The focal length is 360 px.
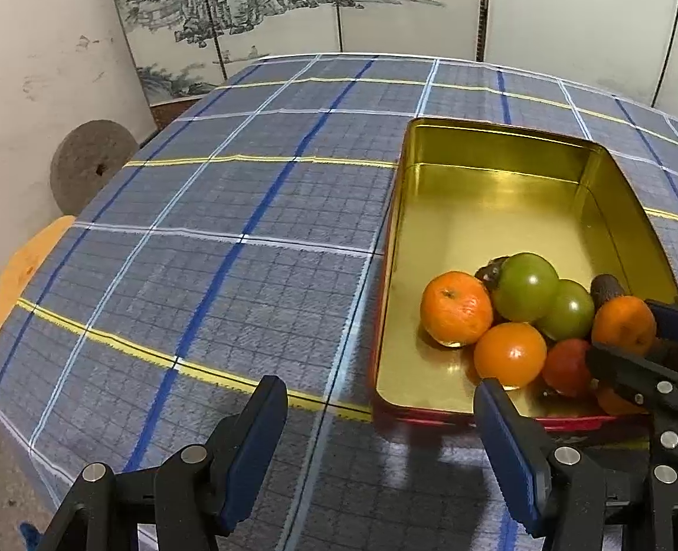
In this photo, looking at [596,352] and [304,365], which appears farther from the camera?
[304,365]

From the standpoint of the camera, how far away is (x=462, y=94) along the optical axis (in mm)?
409

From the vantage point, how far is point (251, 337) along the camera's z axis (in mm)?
217

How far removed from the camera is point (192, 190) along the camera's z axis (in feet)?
1.079

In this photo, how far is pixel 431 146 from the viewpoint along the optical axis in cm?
28.5

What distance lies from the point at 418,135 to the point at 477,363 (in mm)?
192

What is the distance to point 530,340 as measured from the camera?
160 millimetres

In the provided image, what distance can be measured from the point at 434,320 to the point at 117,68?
1.765 meters

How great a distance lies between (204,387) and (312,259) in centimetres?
11.3

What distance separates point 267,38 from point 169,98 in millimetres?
607

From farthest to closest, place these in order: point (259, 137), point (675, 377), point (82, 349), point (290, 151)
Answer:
point (259, 137) > point (290, 151) > point (82, 349) > point (675, 377)

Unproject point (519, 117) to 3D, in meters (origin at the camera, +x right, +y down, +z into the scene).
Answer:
(0.209, -0.191, 0.362)

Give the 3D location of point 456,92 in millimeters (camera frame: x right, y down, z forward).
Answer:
(147, -240, 411)

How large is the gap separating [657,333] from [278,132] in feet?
1.275

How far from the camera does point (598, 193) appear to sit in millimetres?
248

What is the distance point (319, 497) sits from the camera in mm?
153

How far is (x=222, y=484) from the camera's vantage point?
6.8 centimetres

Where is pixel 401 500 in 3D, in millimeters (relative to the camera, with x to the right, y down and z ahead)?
(27, 107, 147)

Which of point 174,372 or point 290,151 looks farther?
point 290,151

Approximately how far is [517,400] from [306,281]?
150 millimetres

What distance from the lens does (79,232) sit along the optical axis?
0.322 meters

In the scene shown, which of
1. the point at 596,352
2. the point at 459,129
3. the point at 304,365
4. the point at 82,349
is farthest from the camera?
the point at 459,129

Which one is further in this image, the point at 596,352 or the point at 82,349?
the point at 82,349
